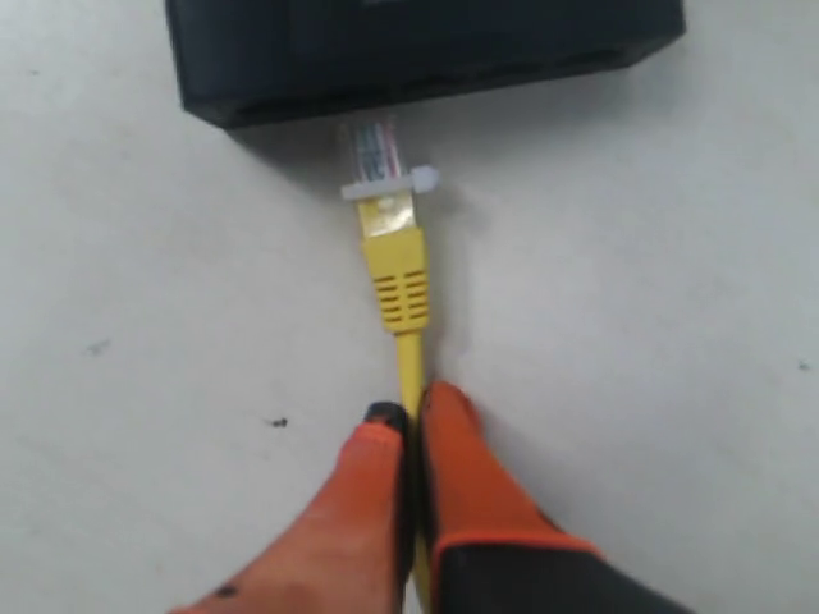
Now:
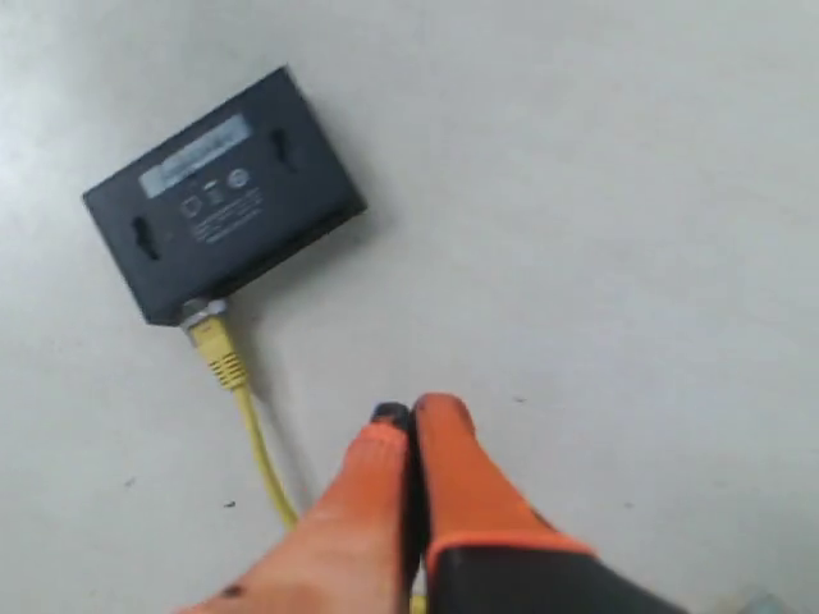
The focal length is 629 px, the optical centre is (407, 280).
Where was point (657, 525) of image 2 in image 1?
out of view
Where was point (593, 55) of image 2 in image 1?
out of view
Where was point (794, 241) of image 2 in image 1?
out of view
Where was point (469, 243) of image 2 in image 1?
[782, 73]
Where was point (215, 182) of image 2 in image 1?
out of view
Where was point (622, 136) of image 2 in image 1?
out of view
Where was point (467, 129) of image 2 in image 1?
out of view
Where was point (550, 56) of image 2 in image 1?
out of view
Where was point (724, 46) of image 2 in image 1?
out of view
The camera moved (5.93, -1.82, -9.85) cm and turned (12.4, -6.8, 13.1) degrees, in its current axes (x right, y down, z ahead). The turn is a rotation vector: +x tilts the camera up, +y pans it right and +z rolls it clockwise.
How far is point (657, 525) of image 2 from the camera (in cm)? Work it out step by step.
Same point in image 1: out of view, so can't triangulate
Depth ≈ 20.9 cm
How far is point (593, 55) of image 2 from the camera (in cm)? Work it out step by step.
Same point in image 1: out of view, so can't triangulate
Depth ≈ 22.5 cm
